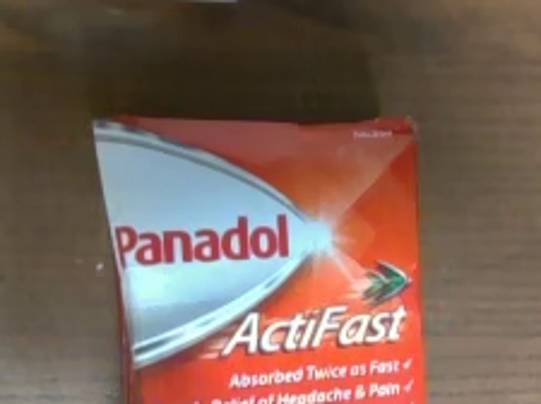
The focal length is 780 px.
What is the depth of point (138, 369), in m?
0.16
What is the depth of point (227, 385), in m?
0.16
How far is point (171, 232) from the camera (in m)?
0.16
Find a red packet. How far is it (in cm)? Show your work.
Pixel: (258, 208)
Edges: (124, 318), (422, 302)
Apparent size = √((422 - 124)² + (318 - 302)²) = 298 px
Actual size ≈ 6.2 cm
Distance from the camera = focal length × actual size / apparent size = 780 × 6.2 / 298 = 16.2 cm
